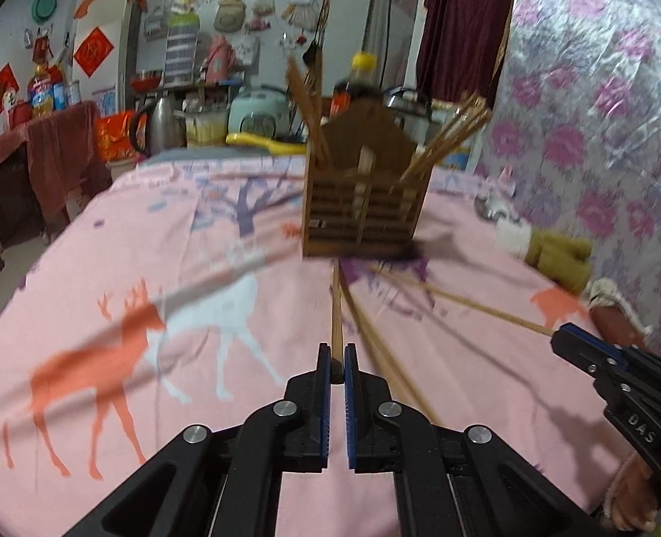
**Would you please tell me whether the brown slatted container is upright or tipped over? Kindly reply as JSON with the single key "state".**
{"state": "upright"}

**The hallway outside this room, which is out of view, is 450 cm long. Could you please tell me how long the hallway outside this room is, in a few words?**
450 cm long

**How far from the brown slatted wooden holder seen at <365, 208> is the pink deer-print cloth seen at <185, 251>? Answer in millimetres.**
233 mm.

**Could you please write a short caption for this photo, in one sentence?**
A gripper reaches over a pink deer-print cloth towards a wooden holder with thin sticks in it.

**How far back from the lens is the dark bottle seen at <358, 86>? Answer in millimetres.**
344 mm.

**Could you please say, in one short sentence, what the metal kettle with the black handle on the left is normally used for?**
It is normally used for boiling water.

